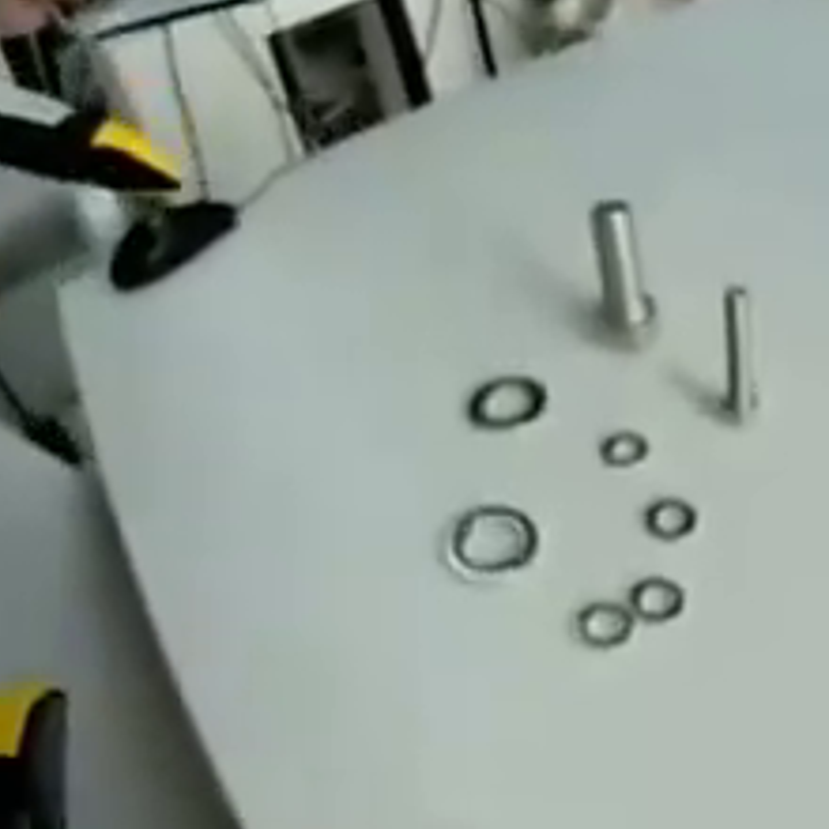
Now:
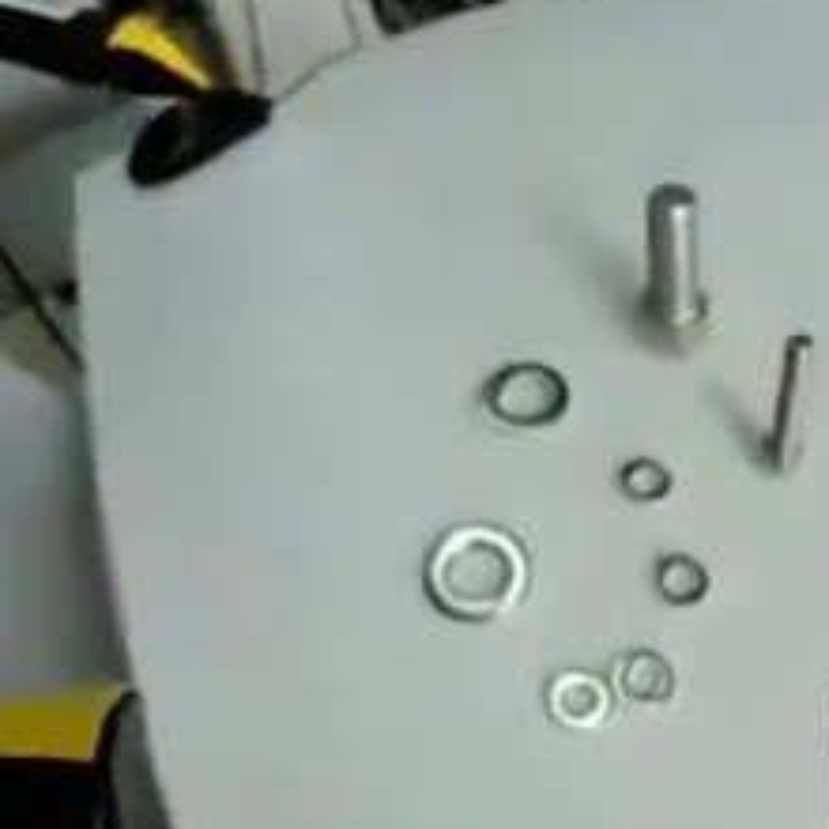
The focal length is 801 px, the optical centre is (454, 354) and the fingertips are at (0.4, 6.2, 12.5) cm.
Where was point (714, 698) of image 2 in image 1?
[719, 611]
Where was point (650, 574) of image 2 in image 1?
[642, 520]
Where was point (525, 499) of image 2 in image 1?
[521, 480]
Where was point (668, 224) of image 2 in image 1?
[612, 234]
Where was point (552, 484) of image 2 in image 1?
[542, 465]
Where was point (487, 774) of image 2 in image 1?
[526, 703]
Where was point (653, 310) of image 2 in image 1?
[609, 318]
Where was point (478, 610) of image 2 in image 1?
[494, 572]
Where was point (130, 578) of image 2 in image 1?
[167, 622]
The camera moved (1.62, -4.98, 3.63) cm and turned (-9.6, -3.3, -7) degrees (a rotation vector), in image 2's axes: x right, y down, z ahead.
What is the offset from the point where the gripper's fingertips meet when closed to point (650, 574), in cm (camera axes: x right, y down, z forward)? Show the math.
In image 1: (642, 520)
Lens distortion: small
Without the rotation = (642, 520) rotated by (9.6, 3.3, 7) degrees = (673, 409)
Disparity in y = 409 - 574 = -165 px
Pixels from centre = 409 - 354 = 55 px
Depth = (focal length * move down - pixels from centre * move ahead) / disparity = (801 * (-4.98) - 55 * 3.63) / (-165) = (-3988.98 - 199.65) / (-165) = -4188.63 / (-165) = 25.4 cm
Right of the camera: about 6.5 cm
Down from the camera: about 7.3 cm
Offset = (right, down, depth) - fingertips = (6.5, 7.3, 25.4) - (0.4, 6.2, 12.5) = (6.1, 1.1, 12.9) cm
Between the fingers? no
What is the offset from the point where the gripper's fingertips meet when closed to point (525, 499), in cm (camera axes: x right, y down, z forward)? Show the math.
In image 1: (521, 480)
Lens distortion: small
Without the rotation = (521, 480) rotated by (9.6, 3.3, 7) degrees = (559, 355)
Disparity in y = 355 - 499 = -144 px
Pixels from centre = 355 - 354 = 1 px
Depth = (focal length * move down - pixels from centre * move ahead) / disparity = (801 * (-4.98) - 1 * 3.63) / (-144) = (-3988.98 - 3.63) / (-144) = -3992.61 / (-144) = 27.7 cm
Right of the camera = (x - centre x) * depth / focal length = (525 - 454) * 27.7 / 801 = 2.5 cm
Down from the camera = (y - centre y) * depth / focal length = (499 - 354) * 27.7 / 801 = 5.0 cm
Offset = (right, down, depth) - fingertips = (2.5, 5.0, 27.7) - (0.4, 6.2, 12.5) = (2.1, -1.2, 15.2) cm
Between the fingers? no
